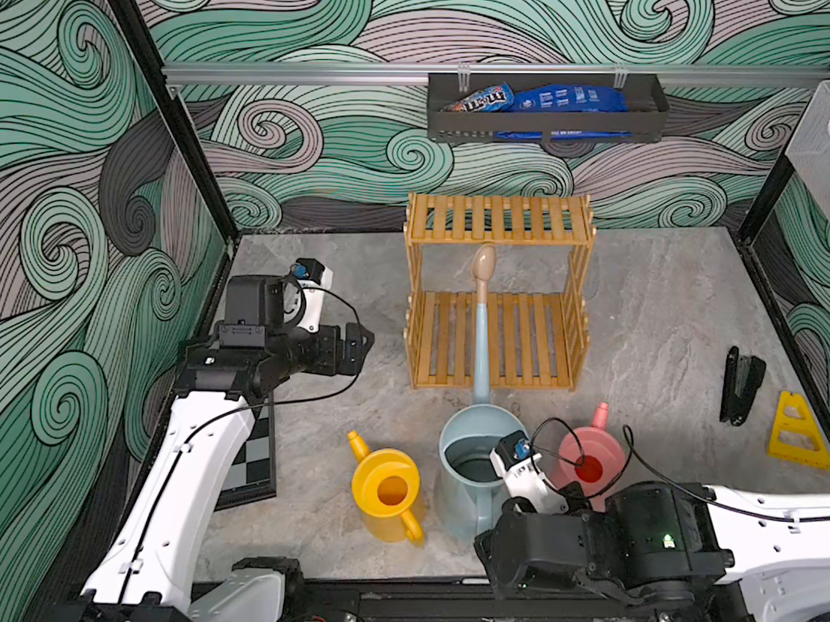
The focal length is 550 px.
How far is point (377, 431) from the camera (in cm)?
94.0
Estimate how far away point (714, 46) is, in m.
0.951
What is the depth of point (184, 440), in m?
0.474
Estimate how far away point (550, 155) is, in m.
1.140
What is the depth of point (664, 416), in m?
0.951
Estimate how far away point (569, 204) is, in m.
0.888
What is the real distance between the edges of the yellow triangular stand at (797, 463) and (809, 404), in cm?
10.7
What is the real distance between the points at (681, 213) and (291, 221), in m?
0.895
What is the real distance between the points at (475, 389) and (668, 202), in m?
0.669
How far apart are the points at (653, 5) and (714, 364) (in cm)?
64.5
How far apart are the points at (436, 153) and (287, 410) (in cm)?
58.0
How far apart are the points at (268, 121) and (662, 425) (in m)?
0.923
